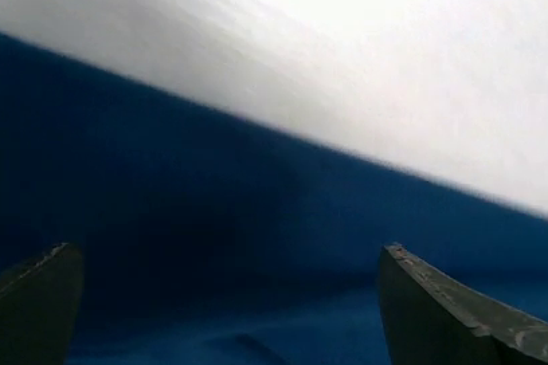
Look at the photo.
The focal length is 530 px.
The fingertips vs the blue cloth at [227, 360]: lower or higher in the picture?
higher
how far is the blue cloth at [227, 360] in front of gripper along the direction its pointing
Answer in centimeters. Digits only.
1.2
